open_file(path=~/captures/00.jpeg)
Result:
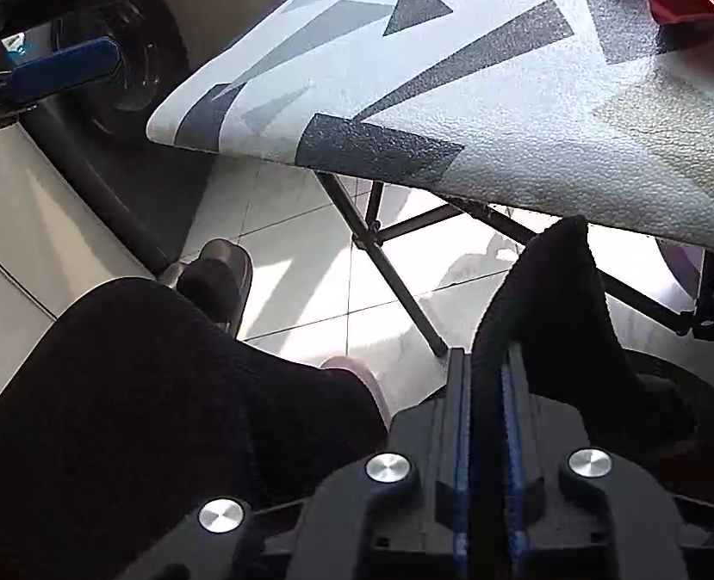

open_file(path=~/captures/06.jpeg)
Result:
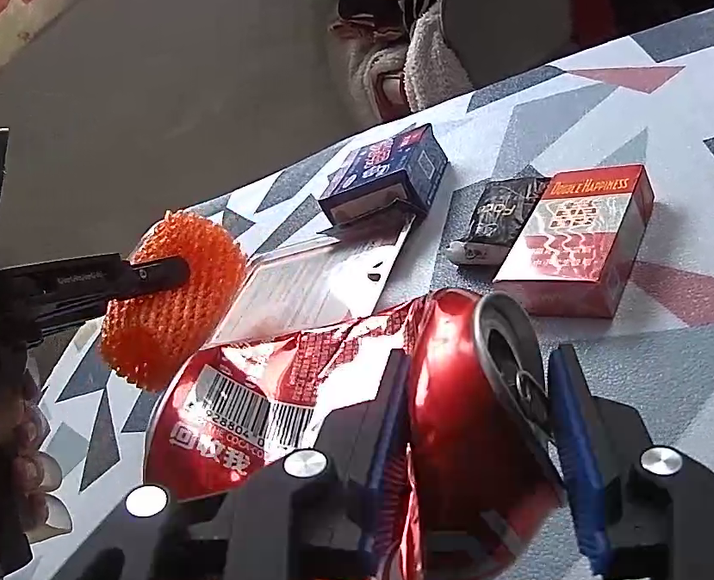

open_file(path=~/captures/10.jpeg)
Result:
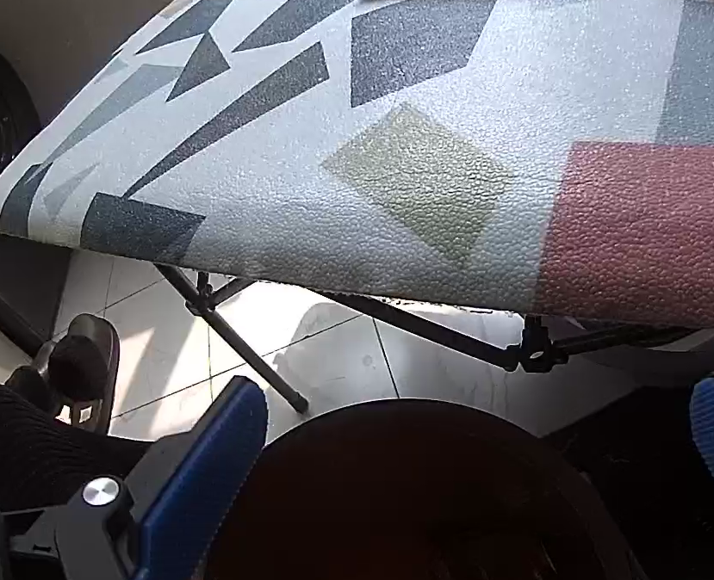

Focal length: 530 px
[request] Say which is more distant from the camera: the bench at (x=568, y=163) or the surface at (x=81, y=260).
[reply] the surface at (x=81, y=260)
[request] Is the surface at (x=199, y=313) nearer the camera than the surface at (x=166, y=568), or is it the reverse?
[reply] the surface at (x=166, y=568)
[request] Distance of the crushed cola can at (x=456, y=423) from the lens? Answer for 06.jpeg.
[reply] 9.6 cm
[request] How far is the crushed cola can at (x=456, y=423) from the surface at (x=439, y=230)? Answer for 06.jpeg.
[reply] 27.0 cm
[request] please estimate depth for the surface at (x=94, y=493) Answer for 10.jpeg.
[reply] 7.7 cm
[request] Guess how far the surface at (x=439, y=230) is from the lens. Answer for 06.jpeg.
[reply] 35.5 cm
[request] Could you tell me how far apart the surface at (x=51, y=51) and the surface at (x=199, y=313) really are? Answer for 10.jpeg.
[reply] 117.2 cm
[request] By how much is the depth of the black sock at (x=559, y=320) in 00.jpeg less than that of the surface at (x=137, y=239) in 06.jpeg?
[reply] 121.3 cm
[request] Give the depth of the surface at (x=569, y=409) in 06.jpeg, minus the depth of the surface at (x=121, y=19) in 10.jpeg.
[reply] -112.5 cm
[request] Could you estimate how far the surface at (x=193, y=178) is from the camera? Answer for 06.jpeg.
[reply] 131.2 cm
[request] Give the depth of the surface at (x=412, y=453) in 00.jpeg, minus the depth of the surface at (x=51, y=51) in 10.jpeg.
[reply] -113.3 cm
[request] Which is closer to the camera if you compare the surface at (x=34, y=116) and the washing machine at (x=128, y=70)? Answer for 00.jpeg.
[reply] the surface at (x=34, y=116)
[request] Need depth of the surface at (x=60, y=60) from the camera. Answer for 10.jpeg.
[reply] 124.9 cm
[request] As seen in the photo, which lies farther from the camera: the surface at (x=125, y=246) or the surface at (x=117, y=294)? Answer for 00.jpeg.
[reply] the surface at (x=125, y=246)
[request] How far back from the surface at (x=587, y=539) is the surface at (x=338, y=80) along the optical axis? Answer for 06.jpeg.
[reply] 116.6 cm
